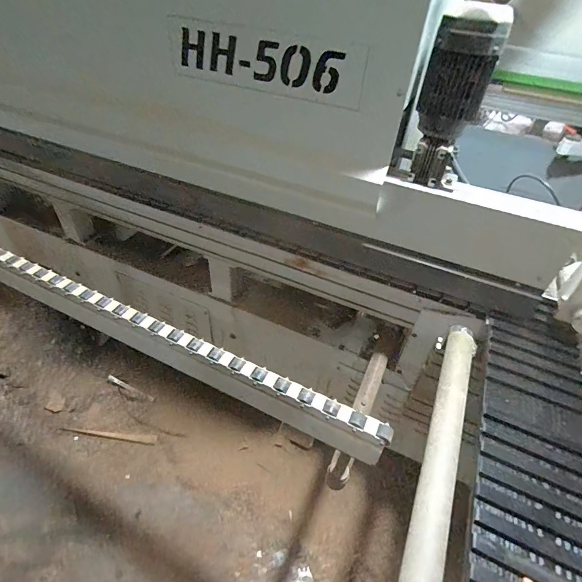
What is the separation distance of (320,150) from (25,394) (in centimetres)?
168.1

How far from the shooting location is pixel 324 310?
1.218 meters

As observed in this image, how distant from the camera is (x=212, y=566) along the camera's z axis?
1220 millimetres

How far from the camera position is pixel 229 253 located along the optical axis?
43.68 inches

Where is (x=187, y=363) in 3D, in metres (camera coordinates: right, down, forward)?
(-0.222, 0.155, 0.767)

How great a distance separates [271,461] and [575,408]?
110.9 centimetres

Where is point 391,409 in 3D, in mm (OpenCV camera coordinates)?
(339, 399, 1202)

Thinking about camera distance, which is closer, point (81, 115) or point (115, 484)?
point (81, 115)

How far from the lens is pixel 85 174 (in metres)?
1.155

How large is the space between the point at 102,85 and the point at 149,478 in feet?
4.483

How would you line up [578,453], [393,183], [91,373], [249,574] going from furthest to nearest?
1. [91,373]
2. [249,574]
3. [393,183]
4. [578,453]

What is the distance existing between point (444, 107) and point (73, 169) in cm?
109.9

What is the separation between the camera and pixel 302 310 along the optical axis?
1.236 metres

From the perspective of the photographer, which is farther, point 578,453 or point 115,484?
point 115,484

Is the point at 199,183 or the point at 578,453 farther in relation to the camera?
the point at 199,183

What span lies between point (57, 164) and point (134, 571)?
138.9 centimetres

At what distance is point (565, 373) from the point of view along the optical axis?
0.708 metres

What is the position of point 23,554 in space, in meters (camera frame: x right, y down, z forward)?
(-0.912, 0.895, 1.218)

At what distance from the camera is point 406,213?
0.797 metres

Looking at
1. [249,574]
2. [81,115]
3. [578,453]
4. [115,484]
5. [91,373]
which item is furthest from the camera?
[91,373]

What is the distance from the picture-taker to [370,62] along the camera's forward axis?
0.643m

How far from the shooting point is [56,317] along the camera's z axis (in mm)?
1722

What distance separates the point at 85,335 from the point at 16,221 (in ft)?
1.889
